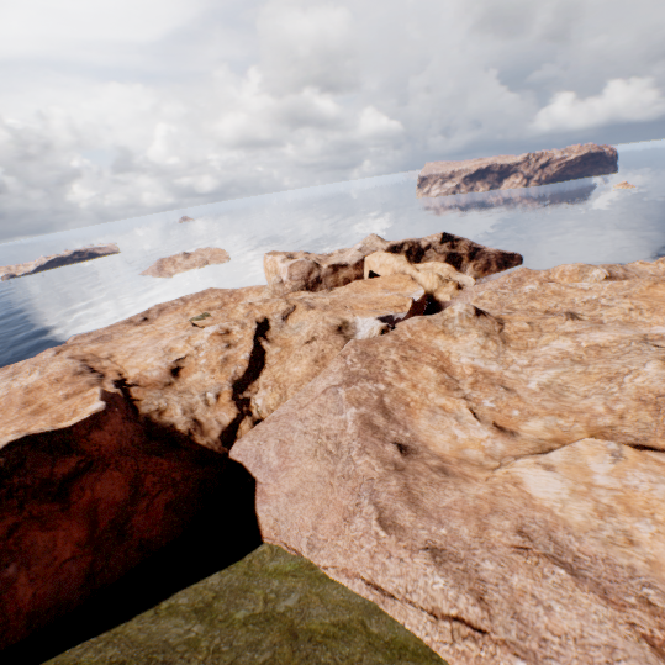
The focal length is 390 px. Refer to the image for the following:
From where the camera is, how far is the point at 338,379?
29.0m

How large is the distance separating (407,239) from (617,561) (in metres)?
68.8

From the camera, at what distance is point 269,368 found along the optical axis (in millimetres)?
39001

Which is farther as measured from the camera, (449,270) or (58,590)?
(449,270)

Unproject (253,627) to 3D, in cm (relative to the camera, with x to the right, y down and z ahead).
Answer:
(-280, 1047, 1372)

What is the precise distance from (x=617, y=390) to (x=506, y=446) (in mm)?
7751

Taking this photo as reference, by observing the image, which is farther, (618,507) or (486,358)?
(486,358)

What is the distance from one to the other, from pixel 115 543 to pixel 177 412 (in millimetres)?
13457

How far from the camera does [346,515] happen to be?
18.9 meters

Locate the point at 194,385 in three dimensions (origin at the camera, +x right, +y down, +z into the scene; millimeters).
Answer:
(-12354, 4800, 35395)

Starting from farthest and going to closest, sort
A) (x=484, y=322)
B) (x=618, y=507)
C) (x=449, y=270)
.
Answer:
1. (x=449, y=270)
2. (x=484, y=322)
3. (x=618, y=507)

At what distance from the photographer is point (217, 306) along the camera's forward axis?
65.6 meters

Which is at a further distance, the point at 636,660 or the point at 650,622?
the point at 650,622

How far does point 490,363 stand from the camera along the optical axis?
101 feet

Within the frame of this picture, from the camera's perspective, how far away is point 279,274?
7389 cm

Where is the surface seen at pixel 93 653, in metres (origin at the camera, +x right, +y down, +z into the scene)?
(-7.48, 10.05, 12.15)

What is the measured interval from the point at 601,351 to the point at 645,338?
143 inches

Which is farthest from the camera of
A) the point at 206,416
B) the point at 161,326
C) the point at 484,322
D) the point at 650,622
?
the point at 161,326

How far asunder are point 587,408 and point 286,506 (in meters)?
18.4

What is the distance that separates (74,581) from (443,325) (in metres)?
30.9

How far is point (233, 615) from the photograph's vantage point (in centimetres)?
1446

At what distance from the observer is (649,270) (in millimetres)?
52793

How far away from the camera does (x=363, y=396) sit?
26.2 metres
